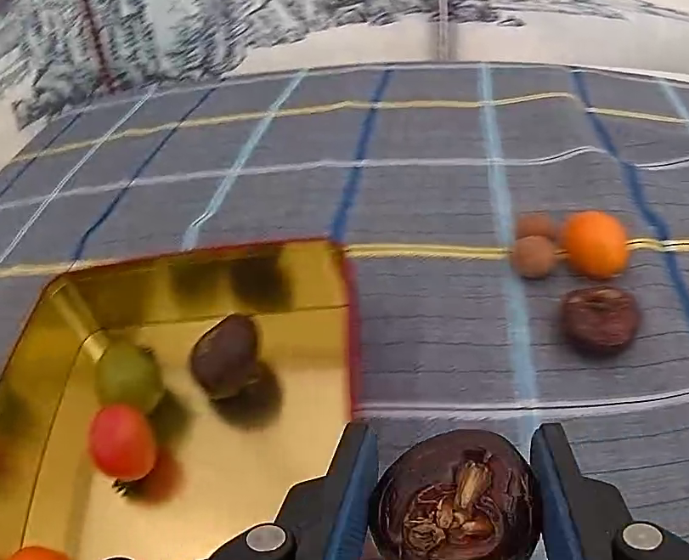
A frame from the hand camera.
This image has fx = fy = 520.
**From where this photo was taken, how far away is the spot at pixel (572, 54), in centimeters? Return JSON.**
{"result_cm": 63.4}

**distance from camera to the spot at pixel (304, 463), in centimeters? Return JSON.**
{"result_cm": 22.1}

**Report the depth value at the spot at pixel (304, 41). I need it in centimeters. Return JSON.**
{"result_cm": 67.2}

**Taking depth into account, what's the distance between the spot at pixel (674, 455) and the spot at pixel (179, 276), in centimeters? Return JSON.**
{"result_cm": 25.8}

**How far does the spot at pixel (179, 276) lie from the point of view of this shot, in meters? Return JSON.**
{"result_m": 0.271}

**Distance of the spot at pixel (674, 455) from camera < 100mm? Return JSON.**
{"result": false}

